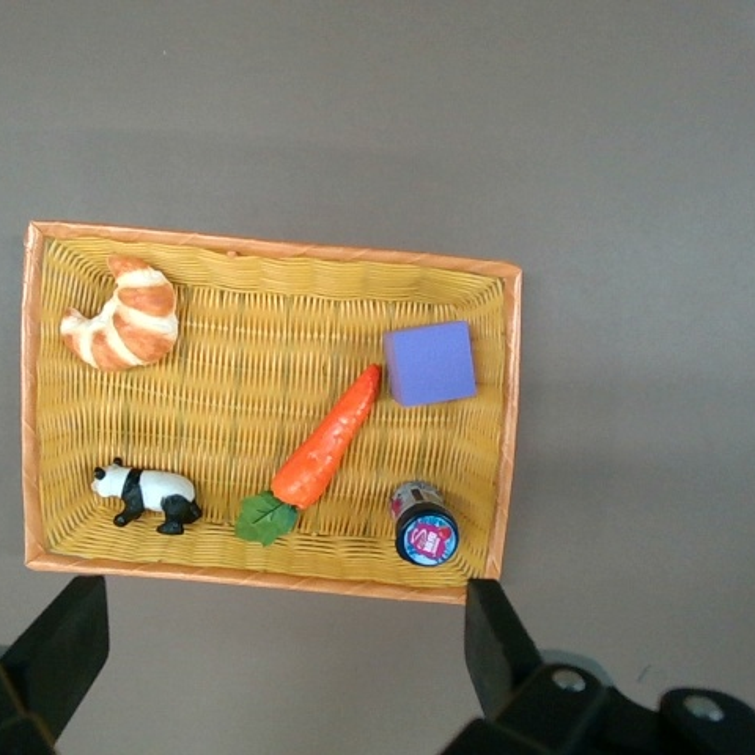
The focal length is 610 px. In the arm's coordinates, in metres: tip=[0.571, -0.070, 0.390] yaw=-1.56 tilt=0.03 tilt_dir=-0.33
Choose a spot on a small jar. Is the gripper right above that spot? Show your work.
Small jar: pixel (425, 526)
Where the gripper would land: (309, 427)
Gap right in the image ~ 0.090 m
Gap up in the image ~ -0.067 m
Image right, in the arm's axes = (cos(yaw), sin(yaw)) = (cos(-1.56), sin(-1.56)) = (0.011, -1.000)
Image up, in the arm's axes = (-sin(yaw), cos(yaw)) = (1.000, 0.011)
Move = gap right * image right + gap up * image up = 0.090 * (0.011, -1.000) + (-0.067) * (1.000, 0.011) = (-0.066, -0.091) m
Goal = tip + move = (0.571, -0.070) + (-0.066, -0.091) = (0.505, -0.161) m
Distance to move = sqrt((-0.066)**2 + (-0.091)**2) = 0.112 m
Lined up (within 0.02 m)? 0.112 >= 0.02, so no
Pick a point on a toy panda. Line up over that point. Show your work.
Toy panda: pixel (147, 491)
Where the gripper would land: (309, 427)
Gap right in the image ~ -0.140 m
Gap up in the image ~ -0.049 m
Image right, in the arm's axes = (cos(yaw), sin(yaw)) = (cos(-1.56), sin(-1.56)) = (0.011, -1.000)
Image up, in the arm's axes = (-sin(yaw), cos(yaw)) = (1.000, 0.011)
Move = gap right * image right + gap up * image up = -0.140 * (0.011, -1.000) + (-0.049) * (1.000, 0.011) = (-0.051, 0.139) m
Goal = tip + move = (0.571, -0.070) + (-0.051, 0.139) = (0.520, 0.069) m
Distance to move = sqrt((-0.051)**2 + 0.139**2) = 0.148 m
Lined up already (within 0.02 m)? 0.148 >= 0.02, so no
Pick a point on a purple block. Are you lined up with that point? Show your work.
Purple block: pixel (430, 360)
Where the gripper would land: (309, 427)
Gap right in the image ~ 0.098 m
Gap up in the image ~ 0.061 m
Image right, in the arm's axes = (cos(yaw), sin(yaw)) = (cos(-1.56), sin(-1.56)) = (0.011, -1.000)
Image up, in the arm's axes = (-sin(yaw), cos(yaw)) = (1.000, 0.011)
Move = gap right * image right + gap up * image up = 0.098 * (0.011, -1.000) + 0.061 * (1.000, 0.011) = (0.062, -0.097) m
Goal = tip + move = (0.571, -0.070) + (0.062, -0.097) = (0.633, -0.167) m
Distance to move = sqrt(0.062**2 + (-0.097)**2) = 0.115 m
Lined up (within 0.02 m)? 0.115 >= 0.02, so no
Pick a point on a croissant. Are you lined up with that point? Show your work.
Croissant: pixel (136, 329)
Where the gripper would land: (309, 427)
Gap right in the image ~ -0.138 m
Gap up in the image ~ 0.089 m
Image right, in the arm's axes = (cos(yaw), sin(yaw)) = (cos(-1.56), sin(-1.56)) = (0.011, -1.000)
Image up, in the arm's axes = (-sin(yaw), cos(yaw)) = (1.000, 0.011)
Move = gap right * image right + gap up * image up = -0.138 * (0.011, -1.000) + 0.089 * (1.000, 0.011) = (0.087, 0.139) m
Goal = tip + move = (0.571, -0.070) + (0.087, 0.139) = (0.658, 0.069) m
Distance to move = sqrt(0.087**2 + 0.139**2) = 0.164 m
Lined up (within 0.02 m)? 0.164 >= 0.02, so no
